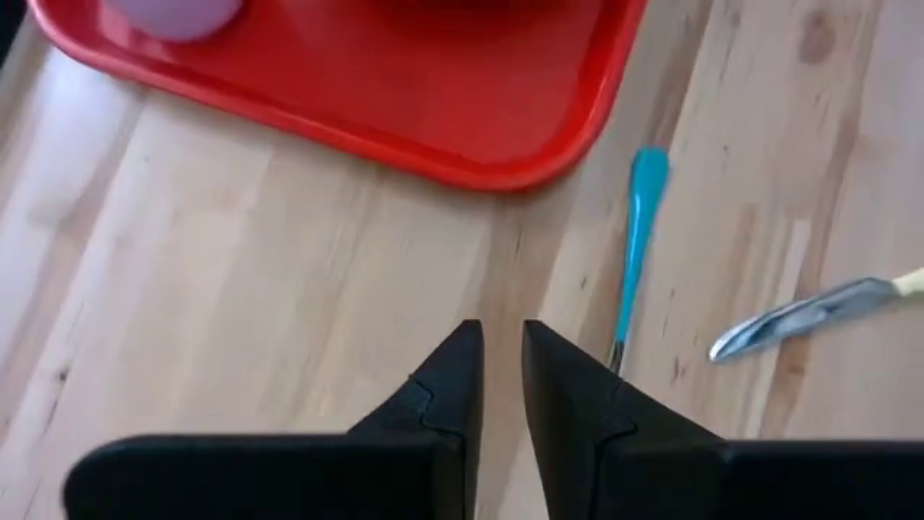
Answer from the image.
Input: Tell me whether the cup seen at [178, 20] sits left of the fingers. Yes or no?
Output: yes
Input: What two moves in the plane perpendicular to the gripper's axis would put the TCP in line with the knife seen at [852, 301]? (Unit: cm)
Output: 20.1 right / 4.9 down
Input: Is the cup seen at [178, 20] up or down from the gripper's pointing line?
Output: up
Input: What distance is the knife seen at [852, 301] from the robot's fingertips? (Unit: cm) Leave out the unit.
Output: 24.7
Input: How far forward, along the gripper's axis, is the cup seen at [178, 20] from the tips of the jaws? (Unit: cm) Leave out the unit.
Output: 19.0
